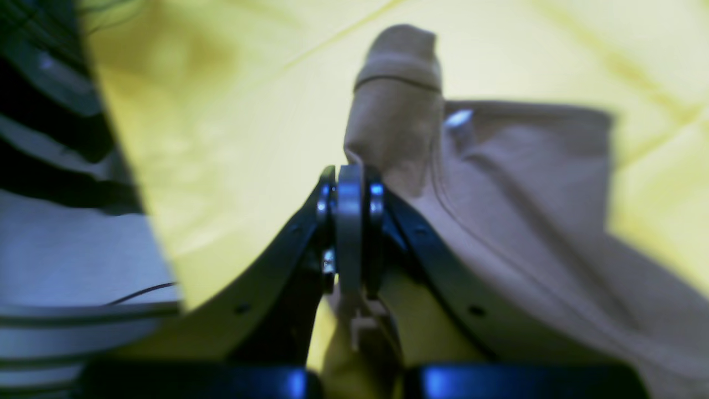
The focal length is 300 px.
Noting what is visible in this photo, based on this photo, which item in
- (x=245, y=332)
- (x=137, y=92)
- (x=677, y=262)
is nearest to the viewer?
(x=245, y=332)

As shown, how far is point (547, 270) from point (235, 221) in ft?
0.752

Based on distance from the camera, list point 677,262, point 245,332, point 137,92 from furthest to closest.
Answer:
point 137,92 > point 677,262 > point 245,332

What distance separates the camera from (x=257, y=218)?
246 millimetres

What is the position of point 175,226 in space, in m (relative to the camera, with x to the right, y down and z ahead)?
(-0.150, 0.022, 0.253)

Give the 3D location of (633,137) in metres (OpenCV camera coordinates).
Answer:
(0.209, -0.047, 0.226)

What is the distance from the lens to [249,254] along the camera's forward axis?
0.238m

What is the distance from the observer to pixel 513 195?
0.679ft

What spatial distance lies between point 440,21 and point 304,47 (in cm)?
12.7

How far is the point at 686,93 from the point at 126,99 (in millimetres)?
485

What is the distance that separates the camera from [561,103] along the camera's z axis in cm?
23.5

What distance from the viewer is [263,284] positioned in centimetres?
6.5

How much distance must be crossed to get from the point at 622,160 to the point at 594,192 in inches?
1.66

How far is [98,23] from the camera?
0.325 meters

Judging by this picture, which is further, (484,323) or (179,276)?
(179,276)

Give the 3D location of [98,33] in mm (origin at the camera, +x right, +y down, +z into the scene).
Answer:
(-275, -178, 321)

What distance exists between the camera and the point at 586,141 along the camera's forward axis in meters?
0.221

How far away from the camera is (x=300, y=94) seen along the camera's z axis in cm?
27.3

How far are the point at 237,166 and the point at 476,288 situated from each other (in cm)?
23.9

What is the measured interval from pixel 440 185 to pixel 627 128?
0.155 meters

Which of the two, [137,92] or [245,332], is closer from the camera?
[245,332]

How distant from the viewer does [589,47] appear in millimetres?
252

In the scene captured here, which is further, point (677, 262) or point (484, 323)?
point (677, 262)
